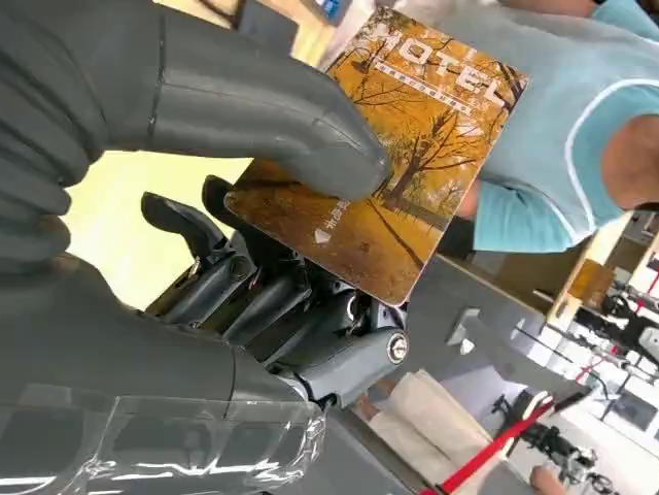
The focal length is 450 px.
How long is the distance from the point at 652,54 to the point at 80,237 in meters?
0.768

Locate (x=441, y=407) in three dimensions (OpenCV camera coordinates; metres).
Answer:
(0.592, 0.848, 2.300)

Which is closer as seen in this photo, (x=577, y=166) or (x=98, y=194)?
(x=98, y=194)

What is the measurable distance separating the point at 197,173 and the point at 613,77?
1.927 feet

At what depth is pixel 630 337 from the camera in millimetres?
3379

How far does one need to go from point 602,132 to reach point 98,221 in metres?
0.667

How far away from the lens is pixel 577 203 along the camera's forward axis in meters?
0.664

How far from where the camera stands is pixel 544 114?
0.646 metres

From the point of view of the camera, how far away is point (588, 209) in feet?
2.179

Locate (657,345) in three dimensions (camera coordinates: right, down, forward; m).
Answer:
(2.521, 0.759, 3.178)

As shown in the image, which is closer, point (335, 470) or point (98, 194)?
point (98, 194)

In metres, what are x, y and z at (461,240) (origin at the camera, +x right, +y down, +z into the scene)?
(0.846, -0.042, 2.779)

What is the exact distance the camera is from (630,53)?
1.980 feet

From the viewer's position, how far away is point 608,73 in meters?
0.609

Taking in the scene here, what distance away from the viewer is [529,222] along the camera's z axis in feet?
2.233

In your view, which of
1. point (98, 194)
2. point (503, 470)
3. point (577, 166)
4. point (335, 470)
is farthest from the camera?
point (503, 470)

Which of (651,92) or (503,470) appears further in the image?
(503,470)

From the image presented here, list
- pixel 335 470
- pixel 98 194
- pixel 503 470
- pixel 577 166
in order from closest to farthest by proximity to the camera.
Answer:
pixel 98 194 < pixel 577 166 < pixel 335 470 < pixel 503 470

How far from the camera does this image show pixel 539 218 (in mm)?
677

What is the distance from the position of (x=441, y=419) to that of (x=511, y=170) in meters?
1.891

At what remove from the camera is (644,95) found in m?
0.597

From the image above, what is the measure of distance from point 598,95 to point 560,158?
0.331 ft

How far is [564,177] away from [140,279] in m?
0.608
